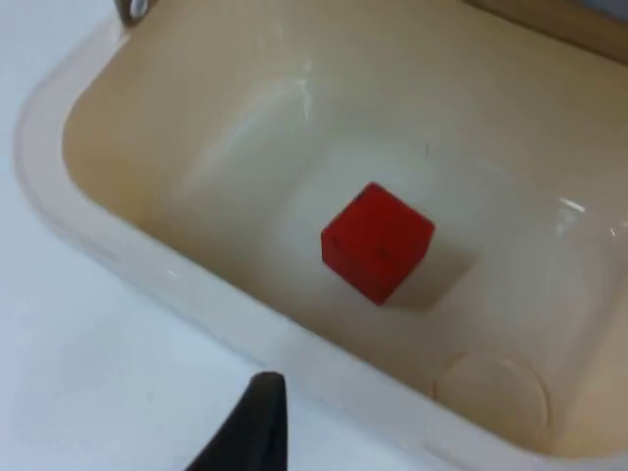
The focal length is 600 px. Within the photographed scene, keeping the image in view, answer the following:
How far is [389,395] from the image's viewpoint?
0.23m

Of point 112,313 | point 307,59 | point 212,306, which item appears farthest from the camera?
point 307,59

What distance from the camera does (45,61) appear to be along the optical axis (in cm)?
48.2

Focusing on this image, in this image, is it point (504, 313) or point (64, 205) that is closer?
point (64, 205)

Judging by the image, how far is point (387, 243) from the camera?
0.35 m

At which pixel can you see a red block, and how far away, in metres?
(378,241), 0.355 metres

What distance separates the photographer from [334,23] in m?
0.41

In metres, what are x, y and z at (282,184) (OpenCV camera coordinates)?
(-0.023, -0.050, 0.436)

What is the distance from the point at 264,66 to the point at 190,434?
0.870 ft

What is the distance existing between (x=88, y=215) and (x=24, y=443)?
156 millimetres

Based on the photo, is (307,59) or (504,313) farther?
(307,59)

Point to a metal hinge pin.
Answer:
(133,9)

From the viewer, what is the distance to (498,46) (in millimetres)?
347

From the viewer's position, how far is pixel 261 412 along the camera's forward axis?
3.77 inches

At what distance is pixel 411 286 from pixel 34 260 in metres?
0.25

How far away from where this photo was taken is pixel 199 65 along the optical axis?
38.8cm

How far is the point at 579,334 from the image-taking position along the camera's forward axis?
381 mm

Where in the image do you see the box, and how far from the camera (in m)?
(195, 295), 0.255 m

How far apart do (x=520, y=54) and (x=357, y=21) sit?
0.365 ft

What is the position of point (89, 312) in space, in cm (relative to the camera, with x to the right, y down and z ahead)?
(-14.2, 3.8, 38.2)
